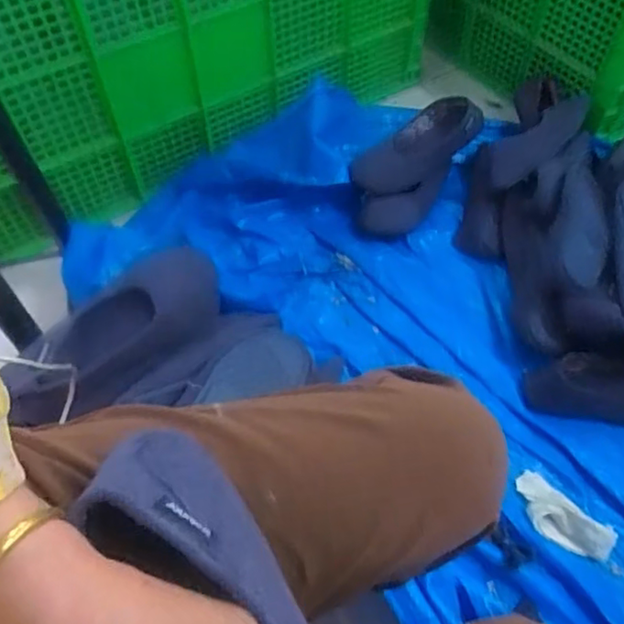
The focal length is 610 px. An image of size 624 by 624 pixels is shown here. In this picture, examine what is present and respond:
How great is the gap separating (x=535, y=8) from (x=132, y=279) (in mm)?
944

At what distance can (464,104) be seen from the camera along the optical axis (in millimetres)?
1018

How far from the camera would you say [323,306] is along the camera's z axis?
986 millimetres

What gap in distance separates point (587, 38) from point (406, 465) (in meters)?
1.01

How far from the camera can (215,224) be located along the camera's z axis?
1.03 m

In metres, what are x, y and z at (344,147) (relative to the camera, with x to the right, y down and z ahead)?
(0.061, -0.304, 1.115)

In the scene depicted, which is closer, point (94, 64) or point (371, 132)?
point (94, 64)

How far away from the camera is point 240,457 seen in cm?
34.5

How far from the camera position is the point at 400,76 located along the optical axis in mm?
1285

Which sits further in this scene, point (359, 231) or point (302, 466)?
point (359, 231)

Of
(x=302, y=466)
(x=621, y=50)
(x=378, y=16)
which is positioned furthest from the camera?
(x=378, y=16)

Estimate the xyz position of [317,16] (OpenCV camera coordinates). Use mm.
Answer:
(10, -522, 1059)

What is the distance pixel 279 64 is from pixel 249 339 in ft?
2.04

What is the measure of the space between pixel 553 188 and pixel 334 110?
41.3 centimetres

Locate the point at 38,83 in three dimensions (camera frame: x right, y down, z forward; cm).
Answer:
(-37.2, -31.1, 83.4)

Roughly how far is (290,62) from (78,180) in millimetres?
424

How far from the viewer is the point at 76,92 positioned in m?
0.87

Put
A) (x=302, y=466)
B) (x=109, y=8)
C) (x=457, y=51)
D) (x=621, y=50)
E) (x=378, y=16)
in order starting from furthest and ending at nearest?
1. (x=457, y=51)
2. (x=378, y=16)
3. (x=621, y=50)
4. (x=109, y=8)
5. (x=302, y=466)

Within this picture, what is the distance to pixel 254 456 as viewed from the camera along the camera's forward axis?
0.34m

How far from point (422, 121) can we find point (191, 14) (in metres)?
0.42

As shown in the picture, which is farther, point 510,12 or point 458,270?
point 510,12

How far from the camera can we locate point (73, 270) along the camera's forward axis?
0.80 metres

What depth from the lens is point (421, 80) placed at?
4.349 feet
